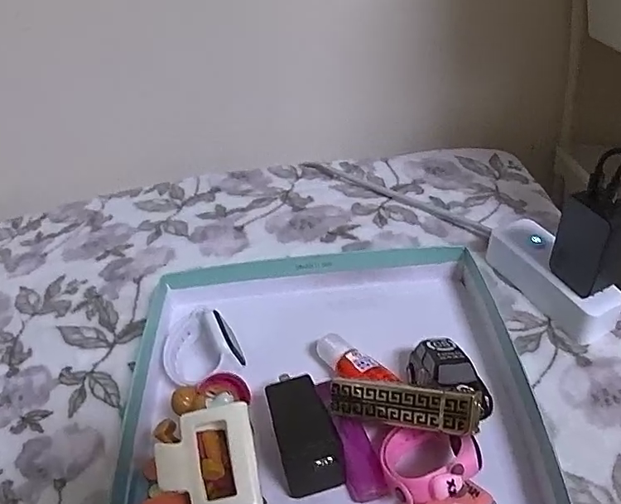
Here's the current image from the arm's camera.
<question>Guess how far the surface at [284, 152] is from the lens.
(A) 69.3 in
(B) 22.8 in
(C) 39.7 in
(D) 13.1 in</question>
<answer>(B)</answer>
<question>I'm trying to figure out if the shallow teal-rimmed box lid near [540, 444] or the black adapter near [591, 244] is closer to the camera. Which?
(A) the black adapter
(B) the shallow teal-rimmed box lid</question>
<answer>(B)</answer>
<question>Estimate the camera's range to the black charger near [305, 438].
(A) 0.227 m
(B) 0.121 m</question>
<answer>(A)</answer>
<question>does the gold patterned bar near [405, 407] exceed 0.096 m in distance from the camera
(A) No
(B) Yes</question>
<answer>(B)</answer>
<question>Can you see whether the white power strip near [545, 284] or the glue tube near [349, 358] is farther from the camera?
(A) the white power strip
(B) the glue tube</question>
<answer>(A)</answer>
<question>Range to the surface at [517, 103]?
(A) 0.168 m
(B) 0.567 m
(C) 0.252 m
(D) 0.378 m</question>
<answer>(B)</answer>
